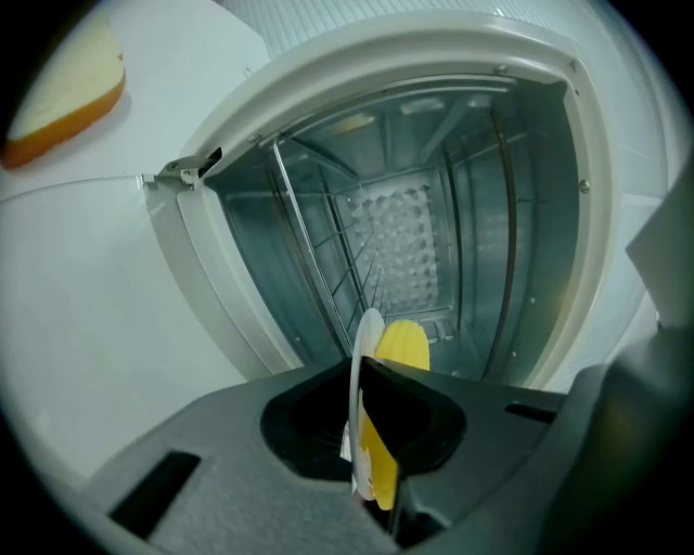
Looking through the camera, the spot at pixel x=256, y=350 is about 111 millimetres away.
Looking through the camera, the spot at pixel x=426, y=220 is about 281 millimetres away.
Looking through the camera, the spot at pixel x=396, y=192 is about 271 millimetres away.
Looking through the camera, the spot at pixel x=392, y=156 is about 160 millimetres away.
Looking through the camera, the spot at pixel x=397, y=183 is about 264 millimetres away.
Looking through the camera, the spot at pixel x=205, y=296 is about 85 millimetres away.
